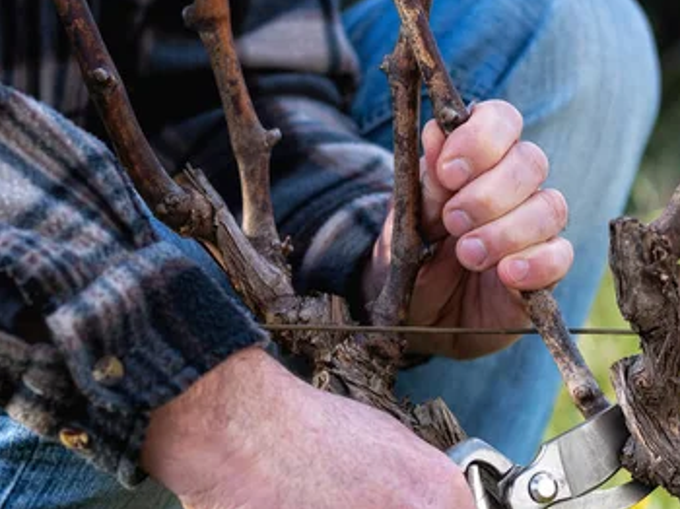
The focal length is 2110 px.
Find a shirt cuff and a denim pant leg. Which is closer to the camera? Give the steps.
Shirt cuff: at (142, 348), depth ≈ 87.2 cm
Denim pant leg: at (595, 158), depth ≈ 130.9 cm
Compare the depths: 87.2 < 130.9
Closer to the camera: shirt cuff
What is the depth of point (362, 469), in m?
0.872
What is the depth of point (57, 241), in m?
0.883
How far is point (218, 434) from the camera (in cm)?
87.0
